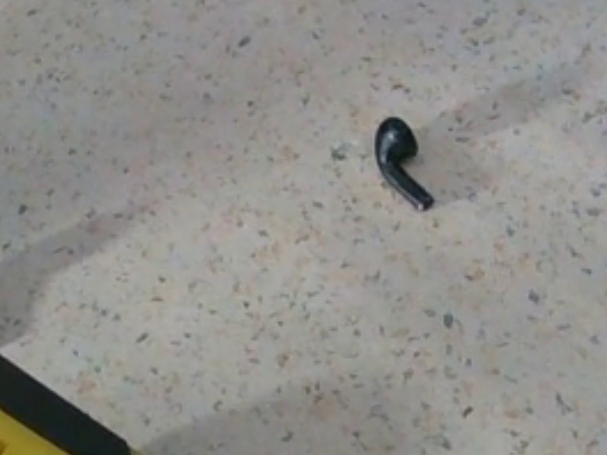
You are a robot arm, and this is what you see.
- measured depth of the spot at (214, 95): 0.339 m.
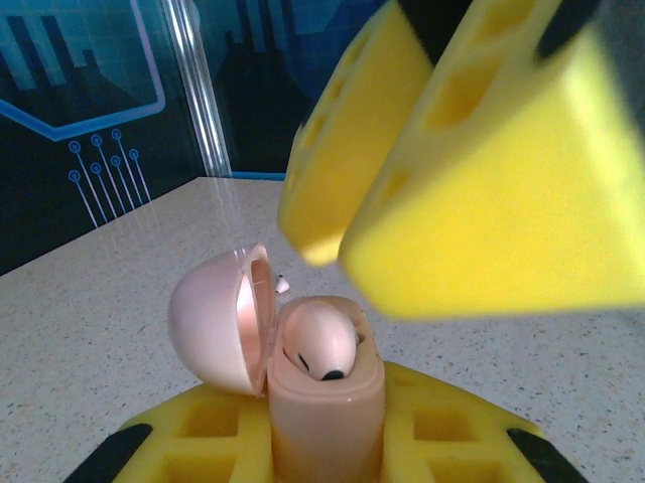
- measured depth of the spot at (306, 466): 0.060 m.
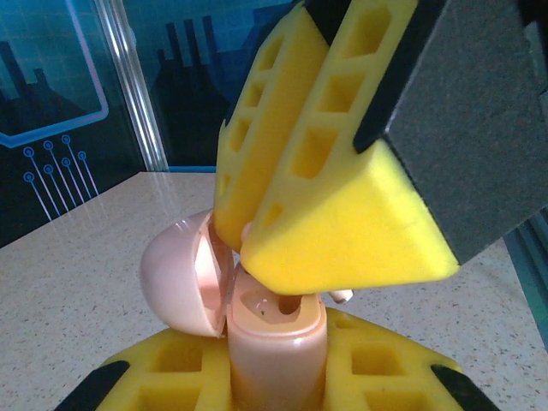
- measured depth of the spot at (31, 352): 0.318 m.
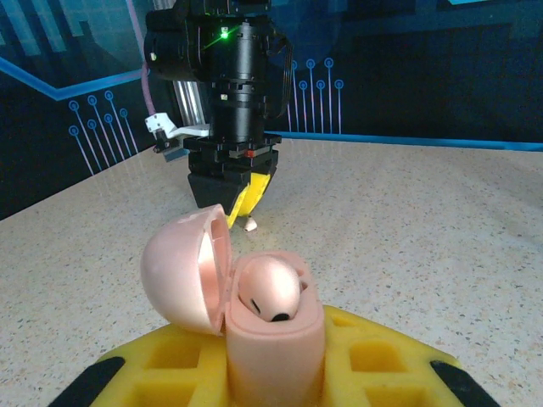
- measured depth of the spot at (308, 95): 0.656 m.
